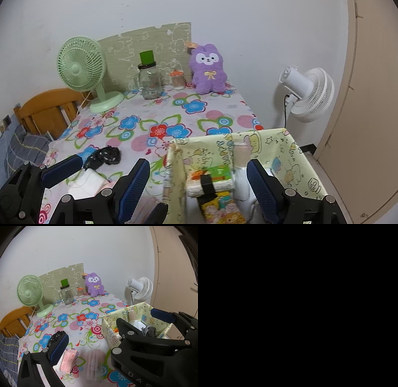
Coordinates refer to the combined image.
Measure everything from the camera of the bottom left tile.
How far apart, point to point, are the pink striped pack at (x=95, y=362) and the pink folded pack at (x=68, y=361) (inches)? 3.5
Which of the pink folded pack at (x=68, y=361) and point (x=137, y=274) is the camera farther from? point (x=137, y=274)
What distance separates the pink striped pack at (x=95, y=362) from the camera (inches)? 7.4
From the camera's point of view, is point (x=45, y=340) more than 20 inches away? no
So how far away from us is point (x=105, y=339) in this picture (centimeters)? 26.9
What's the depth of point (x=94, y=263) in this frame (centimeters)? 57.8
